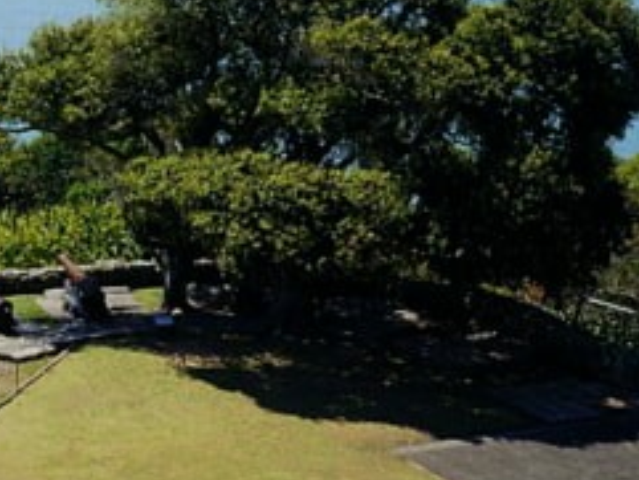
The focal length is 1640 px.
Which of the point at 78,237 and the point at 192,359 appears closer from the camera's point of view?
the point at 192,359

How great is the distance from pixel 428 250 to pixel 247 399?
4665 millimetres

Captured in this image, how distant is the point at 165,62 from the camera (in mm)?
33548

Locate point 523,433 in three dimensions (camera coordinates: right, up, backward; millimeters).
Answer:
(3306, -3220, -28164)

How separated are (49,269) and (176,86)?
4.87m

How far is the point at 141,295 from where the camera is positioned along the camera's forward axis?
35.0 metres

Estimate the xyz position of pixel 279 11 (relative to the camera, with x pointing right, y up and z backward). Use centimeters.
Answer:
(-83, 450, -3311)

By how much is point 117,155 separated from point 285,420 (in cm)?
1016

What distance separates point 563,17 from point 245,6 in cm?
606

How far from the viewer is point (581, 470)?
87.1 feet

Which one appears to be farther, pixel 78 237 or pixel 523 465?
pixel 78 237

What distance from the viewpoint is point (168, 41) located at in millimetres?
33581

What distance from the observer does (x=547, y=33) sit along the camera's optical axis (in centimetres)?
3180

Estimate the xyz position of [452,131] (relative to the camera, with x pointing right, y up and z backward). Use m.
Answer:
(2.36, 1.99, -31.40)

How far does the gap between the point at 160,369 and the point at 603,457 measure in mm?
7935

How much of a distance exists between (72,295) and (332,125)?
6.25m

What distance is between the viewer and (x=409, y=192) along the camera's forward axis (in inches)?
1224

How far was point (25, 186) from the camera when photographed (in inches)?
1960

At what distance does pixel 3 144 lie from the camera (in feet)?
143

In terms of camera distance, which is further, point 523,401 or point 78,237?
point 78,237

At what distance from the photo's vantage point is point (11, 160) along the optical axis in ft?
138
